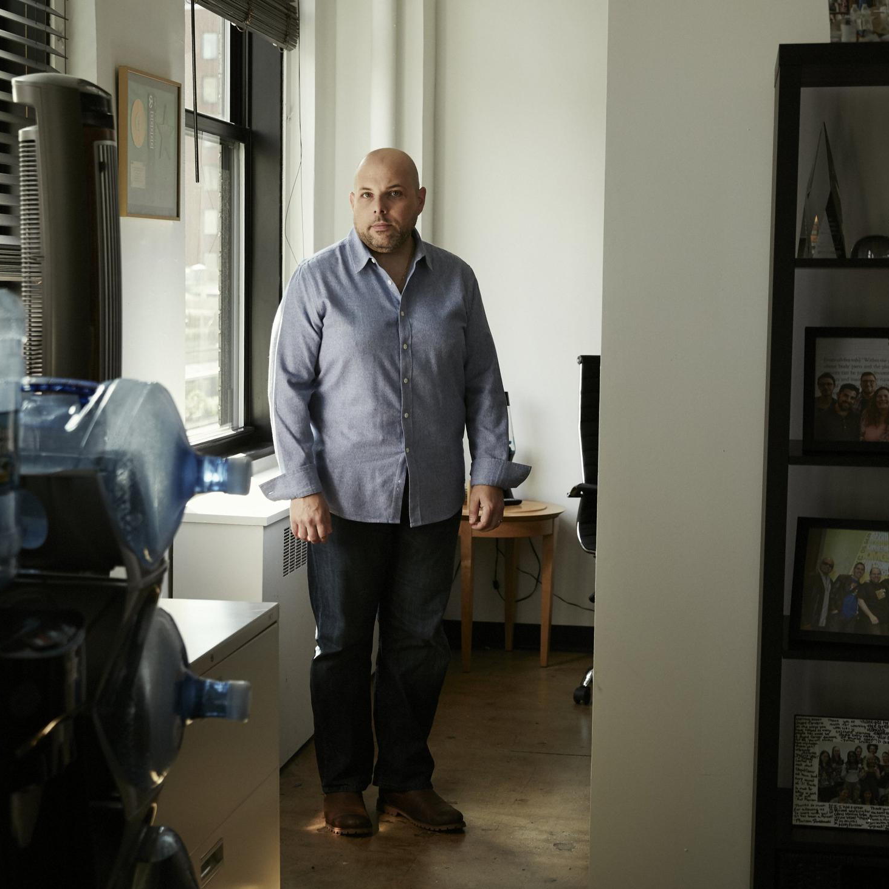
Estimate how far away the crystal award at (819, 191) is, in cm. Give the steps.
Edges: (822, 124), (821, 258)
True span ≈ 24.8 cm
Span in pixels = √((822 - 821)² + (258 - 124)²) = 134 px
Focal length ≈ 1250 px
Distance from the camera = focal length · true span / span in pixels = 1250 · 24.8 / 134 = 231.3 cm
